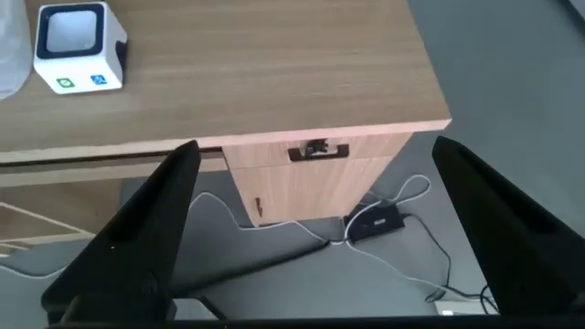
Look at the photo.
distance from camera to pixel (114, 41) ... 0.392m.
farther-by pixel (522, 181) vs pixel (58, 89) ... 0.819m.
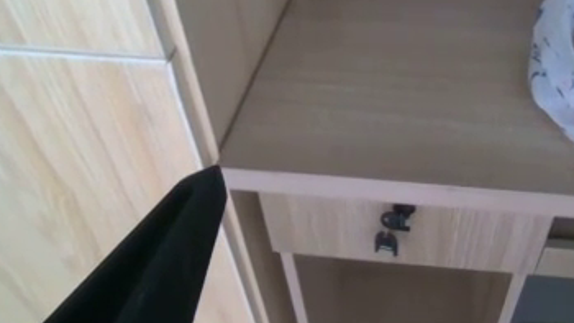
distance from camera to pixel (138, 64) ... 0.417m.
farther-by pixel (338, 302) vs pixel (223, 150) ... 0.367m.
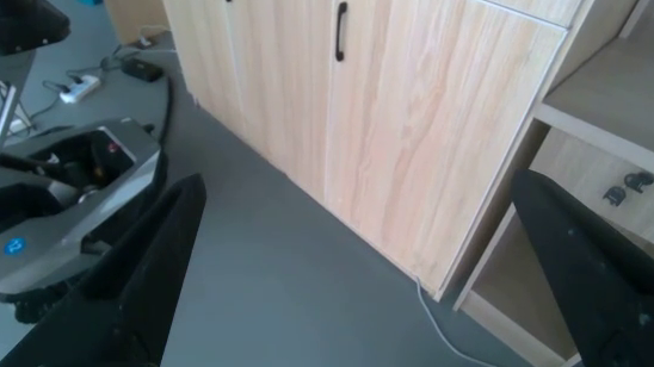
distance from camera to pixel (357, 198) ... 0.984m.
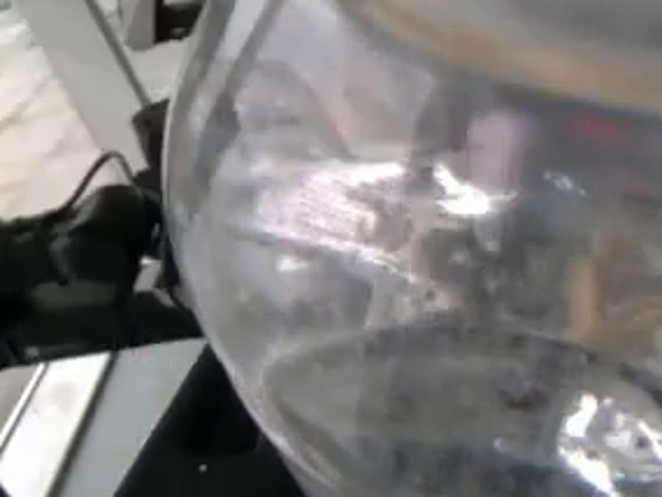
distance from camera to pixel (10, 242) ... 0.781m.
